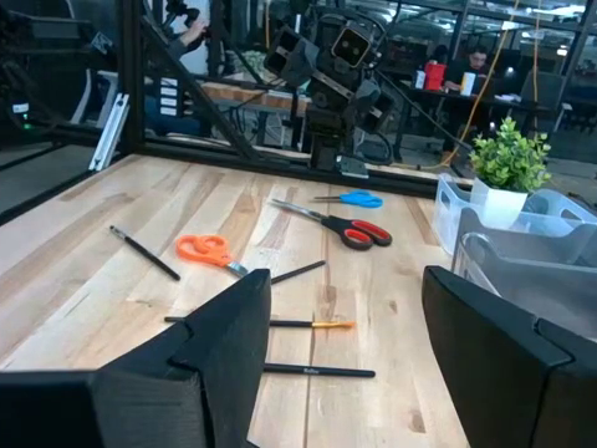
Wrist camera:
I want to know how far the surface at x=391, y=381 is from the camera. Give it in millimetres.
341 millimetres.
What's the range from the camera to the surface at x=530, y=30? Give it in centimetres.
352.2 centimetres.
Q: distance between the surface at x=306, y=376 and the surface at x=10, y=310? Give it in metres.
0.260 metres.
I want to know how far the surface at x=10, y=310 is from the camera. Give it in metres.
0.358 metres.
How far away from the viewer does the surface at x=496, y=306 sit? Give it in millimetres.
79 millimetres.
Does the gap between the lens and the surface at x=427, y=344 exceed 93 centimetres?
No.
